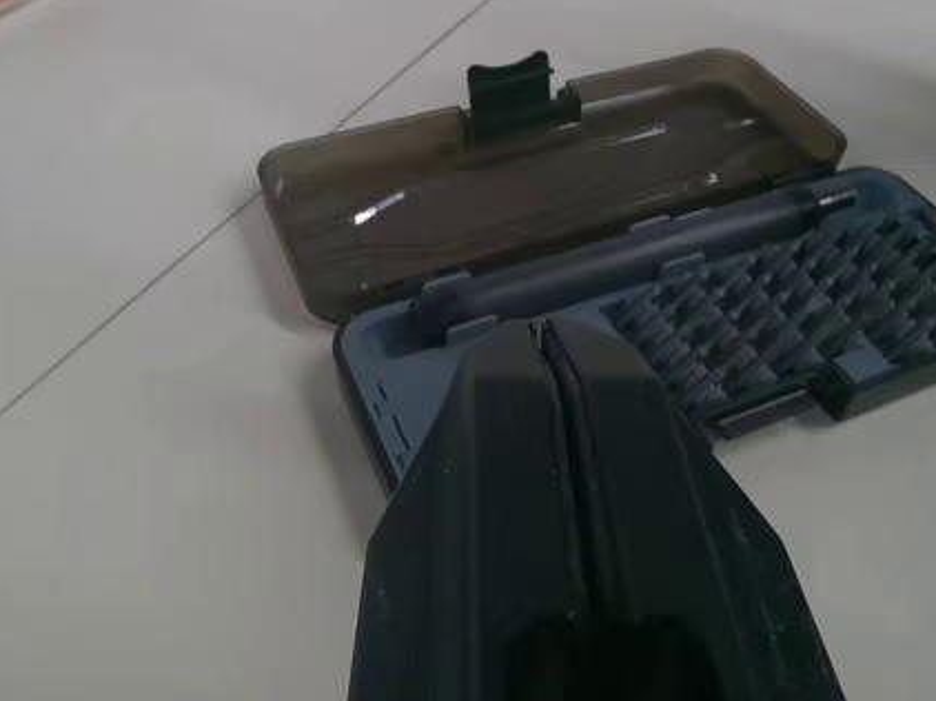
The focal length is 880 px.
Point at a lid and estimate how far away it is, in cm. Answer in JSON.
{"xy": [395, 205], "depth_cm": 30.2}
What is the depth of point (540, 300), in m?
0.252
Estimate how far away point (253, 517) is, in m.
0.224
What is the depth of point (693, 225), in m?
0.266
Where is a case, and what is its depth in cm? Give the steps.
Position in the image: (859, 267)
Edges: (304, 297), (923, 198)
Apparent span = √((923 − 304)² + (297 − 198)²) = 627 px
Real span ≈ 20.2 cm
Distance from the camera = focal length × real span ÷ apparent span = 880 × 20.2 ÷ 627 = 28.4 cm
